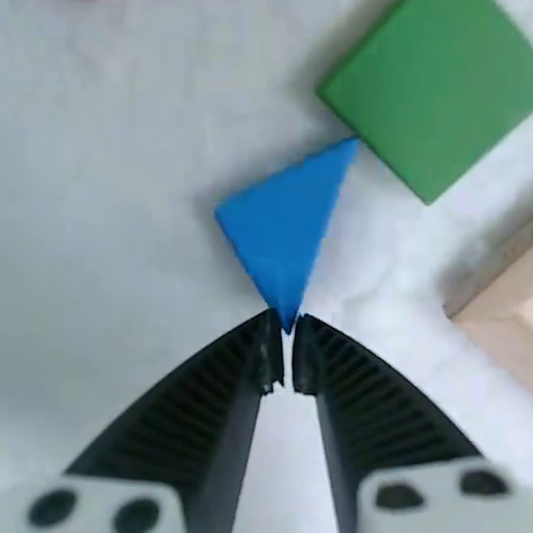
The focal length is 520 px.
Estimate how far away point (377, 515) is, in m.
0.070
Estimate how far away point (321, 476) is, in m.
0.149
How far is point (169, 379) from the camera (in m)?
0.104
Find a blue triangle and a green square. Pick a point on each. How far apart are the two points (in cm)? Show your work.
Blue triangle: pixel (282, 227), depth ≈ 11.7 cm
Green square: pixel (441, 84), depth ≈ 10.8 cm
Offset across the image ≈ 4.5 cm
Depth offset = 11.7 − 10.8 = 0.9 cm
Total distance = √(offset across the image² + depth offset²) = √(4.5² + 0.9²) = 4.6 cm
